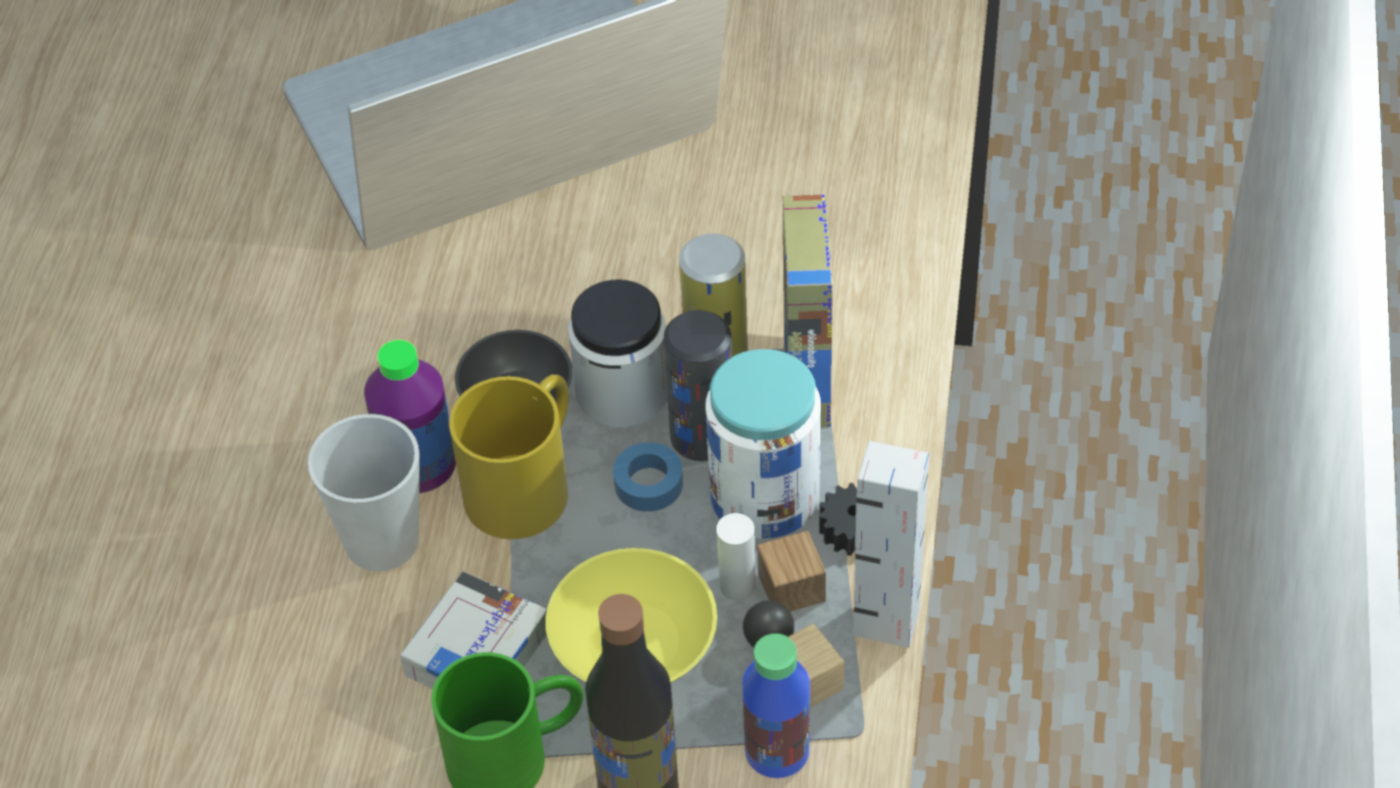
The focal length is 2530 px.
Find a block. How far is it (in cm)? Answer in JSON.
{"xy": [792, 571], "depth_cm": 192.9}
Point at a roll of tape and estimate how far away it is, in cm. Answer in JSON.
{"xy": [650, 493], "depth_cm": 200.8}
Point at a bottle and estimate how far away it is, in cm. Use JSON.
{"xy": [414, 407], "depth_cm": 196.6}
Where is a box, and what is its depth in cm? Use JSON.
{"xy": [473, 628], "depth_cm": 192.0}
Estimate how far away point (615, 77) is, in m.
2.148
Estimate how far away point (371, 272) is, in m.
2.194
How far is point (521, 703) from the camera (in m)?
1.864
